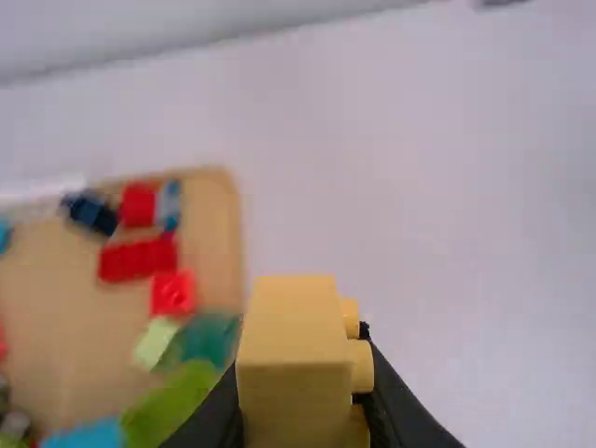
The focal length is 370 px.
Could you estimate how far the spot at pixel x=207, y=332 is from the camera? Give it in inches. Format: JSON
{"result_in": 11.0}
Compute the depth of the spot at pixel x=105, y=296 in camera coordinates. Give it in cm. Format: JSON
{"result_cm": 31.4}
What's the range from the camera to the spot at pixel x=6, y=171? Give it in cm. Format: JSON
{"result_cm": 39.2}
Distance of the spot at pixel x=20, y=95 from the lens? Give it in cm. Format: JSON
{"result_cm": 44.0}
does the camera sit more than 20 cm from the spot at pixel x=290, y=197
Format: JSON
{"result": true}
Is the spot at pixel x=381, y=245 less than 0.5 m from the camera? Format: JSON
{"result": true}
